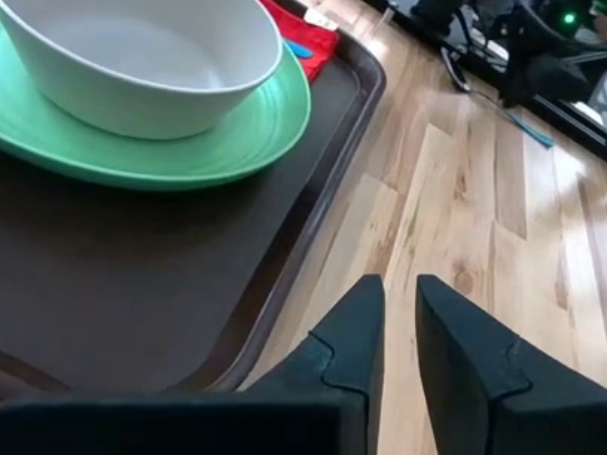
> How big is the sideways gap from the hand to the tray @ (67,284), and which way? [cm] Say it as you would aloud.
left by fifteen centimetres
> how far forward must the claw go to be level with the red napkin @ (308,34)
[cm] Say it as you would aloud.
forty-two centimetres
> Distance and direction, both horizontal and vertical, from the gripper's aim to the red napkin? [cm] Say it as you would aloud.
left by six centimetres and up by six centimetres
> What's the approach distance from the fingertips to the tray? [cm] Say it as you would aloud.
eleven centimetres
